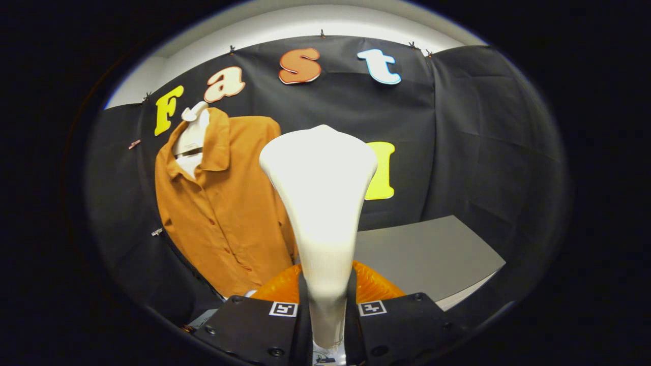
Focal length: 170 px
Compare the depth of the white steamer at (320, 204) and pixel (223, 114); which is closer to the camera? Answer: The white steamer at (320, 204).
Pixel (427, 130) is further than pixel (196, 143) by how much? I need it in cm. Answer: 42.8 cm.
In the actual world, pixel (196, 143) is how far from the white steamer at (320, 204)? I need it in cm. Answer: 35.1 cm.
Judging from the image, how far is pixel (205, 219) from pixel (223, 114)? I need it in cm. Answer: 27.6 cm.
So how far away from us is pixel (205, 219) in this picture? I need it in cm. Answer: 30.3 cm.
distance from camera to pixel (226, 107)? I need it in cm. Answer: 55.8 cm.
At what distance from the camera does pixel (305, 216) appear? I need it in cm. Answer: 10.9 cm.
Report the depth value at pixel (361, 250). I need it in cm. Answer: 37.9 cm.
